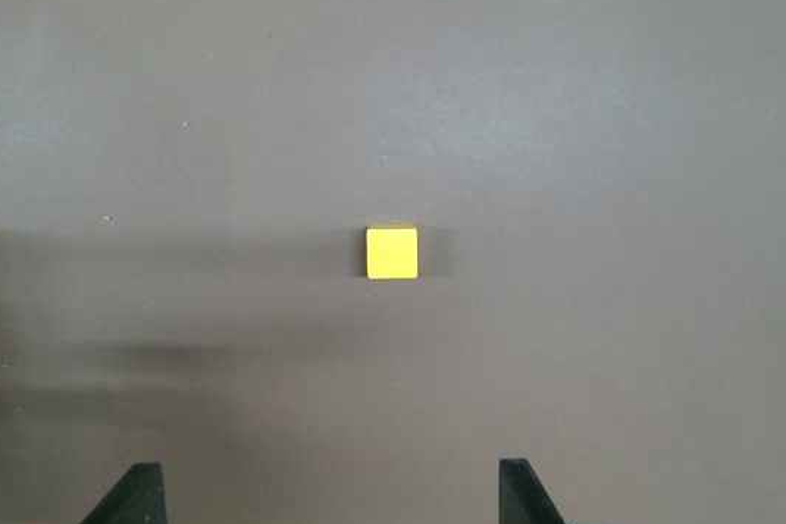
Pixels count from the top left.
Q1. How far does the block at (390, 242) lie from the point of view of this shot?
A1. approximately 56.9cm

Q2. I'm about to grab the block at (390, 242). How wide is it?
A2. approximately 5.0cm

